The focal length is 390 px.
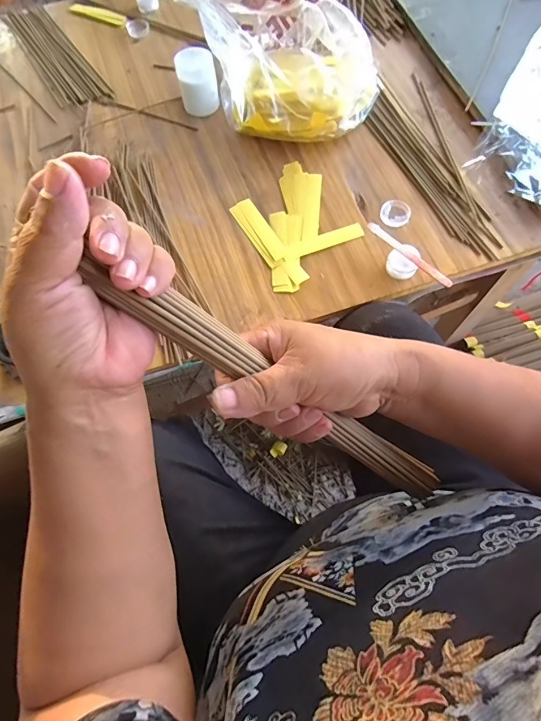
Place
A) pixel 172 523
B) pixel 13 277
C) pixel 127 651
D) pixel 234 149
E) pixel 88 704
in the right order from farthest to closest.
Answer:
pixel 234 149 > pixel 172 523 > pixel 127 651 > pixel 88 704 > pixel 13 277

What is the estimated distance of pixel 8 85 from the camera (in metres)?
0.628

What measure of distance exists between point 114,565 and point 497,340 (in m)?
0.849

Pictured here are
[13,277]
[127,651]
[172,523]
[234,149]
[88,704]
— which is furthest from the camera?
[234,149]

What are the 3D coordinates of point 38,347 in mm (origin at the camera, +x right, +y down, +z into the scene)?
(-104, -6, 175)

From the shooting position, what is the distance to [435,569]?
20.4 centimetres

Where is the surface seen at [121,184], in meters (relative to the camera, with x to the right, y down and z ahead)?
(-0.204, -0.240, 0.535)

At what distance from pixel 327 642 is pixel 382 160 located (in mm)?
567

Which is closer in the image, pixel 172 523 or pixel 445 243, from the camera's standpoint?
pixel 172 523

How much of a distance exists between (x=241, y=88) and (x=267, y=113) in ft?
0.172

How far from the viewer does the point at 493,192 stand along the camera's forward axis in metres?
0.515

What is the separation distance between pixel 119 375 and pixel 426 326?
35.7 cm

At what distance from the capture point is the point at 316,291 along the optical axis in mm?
479

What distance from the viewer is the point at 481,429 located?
0.846ft

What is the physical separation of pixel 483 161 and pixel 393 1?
1.211 feet

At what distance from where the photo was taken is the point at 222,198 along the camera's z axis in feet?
1.762

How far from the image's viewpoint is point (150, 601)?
23.4 cm

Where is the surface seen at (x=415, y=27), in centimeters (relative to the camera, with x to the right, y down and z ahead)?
(23.3, -53.5, 62.8)

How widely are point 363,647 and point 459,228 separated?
0.485 metres

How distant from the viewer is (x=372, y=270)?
48.9 centimetres

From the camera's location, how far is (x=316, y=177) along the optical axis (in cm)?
53.1

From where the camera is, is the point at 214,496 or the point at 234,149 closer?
the point at 214,496

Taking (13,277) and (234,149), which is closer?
(13,277)
